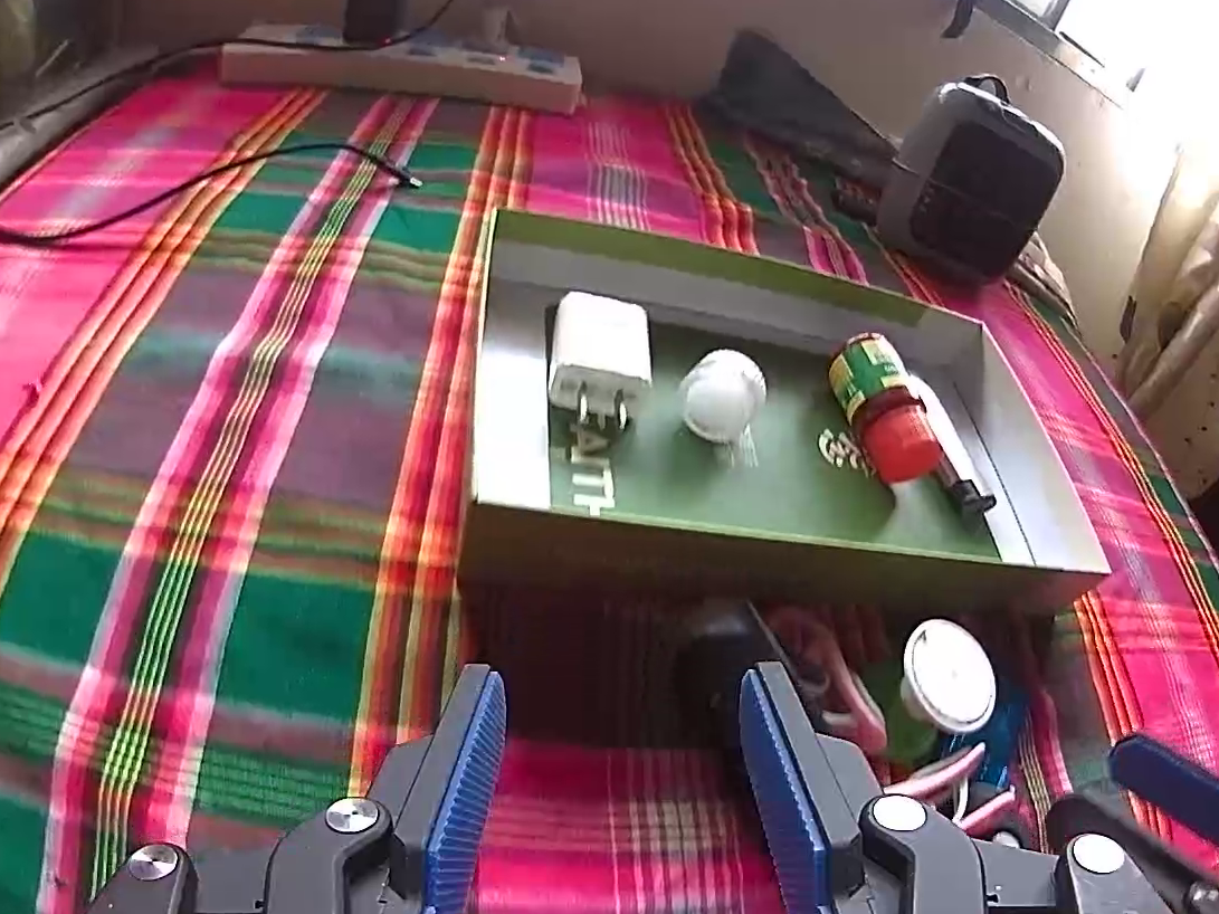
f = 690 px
How wide must the gripper open to fit around the white charger? [millimetres]
Answer:
roughly 33 millimetres
What distance separates the white charger from the camera? [millimetres]
Answer:
roughly 230 millimetres
